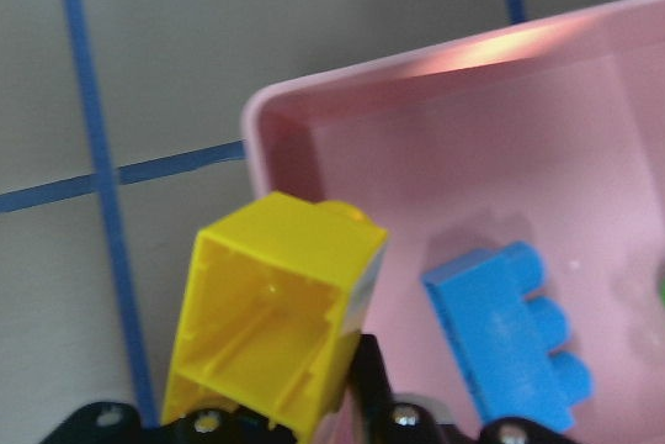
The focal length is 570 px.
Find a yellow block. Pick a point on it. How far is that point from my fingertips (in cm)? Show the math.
Where the fingertips would meet: pixel (335, 362), depth ≈ 16.0 cm
Yellow block: pixel (281, 365), depth ≈ 12.9 cm
Ahead = object depth - fingertip depth = 12.9 - 16.0 = -3.1 cm
Right of the fingertips ≈ -1.5 cm
Down from the fingertips ≈ -1.1 cm
Straight-line distance = sqrt(ahead^2 + right^2 + down^2) = sqrt((-3.1)^2 + (-1.5)^2 + (-1.1)^2) = 3.6 cm
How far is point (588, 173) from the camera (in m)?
0.326
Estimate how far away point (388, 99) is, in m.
0.298
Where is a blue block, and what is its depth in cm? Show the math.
Pixel: (503, 334)
Edges: (459, 366), (566, 320)
Apparent size = sqrt((566 - 459)^2 + (366 - 320)^2) = 116 px
Real size ≈ 5.9 cm
Distance = focal length * real size / apparent size = 570 * 5.9 / 116 = 29.0 cm
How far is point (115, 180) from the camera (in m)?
0.312
